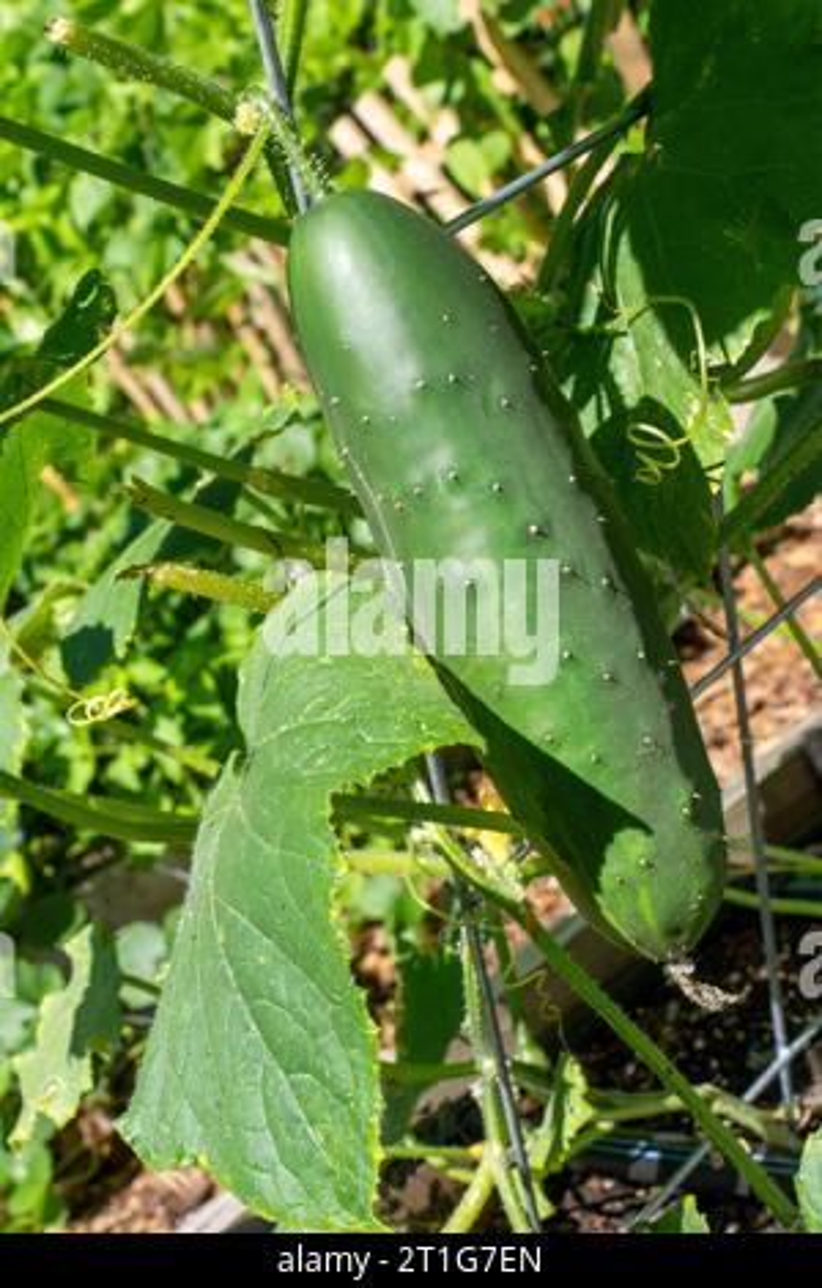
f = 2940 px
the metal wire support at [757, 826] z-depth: 32.5 inches
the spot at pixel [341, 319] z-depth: 24.3 inches
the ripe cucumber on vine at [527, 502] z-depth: 24.2 inches
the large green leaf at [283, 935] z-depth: 23.3 inches
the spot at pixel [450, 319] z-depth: 24.1 inches
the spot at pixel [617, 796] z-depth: 24.4 inches
